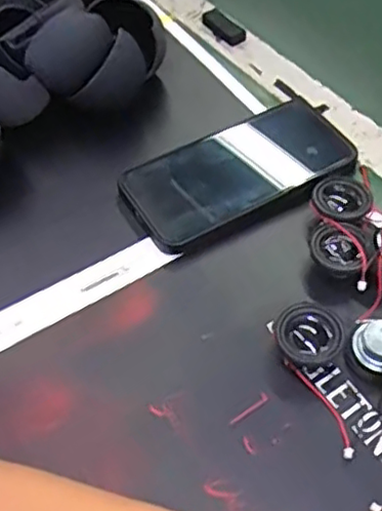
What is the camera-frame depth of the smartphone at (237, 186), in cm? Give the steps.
Edge pixels: (137, 219), (328, 121)
True size across the view ≈ 14.1 cm
Size in pixels = √((328 − 137)² + (219 − 121)²) = 215 px
Focal length ≈ 650 px
Depth = focal length × true size / size in pixels = 650 × 14.1 / 215 = 42.6 cm
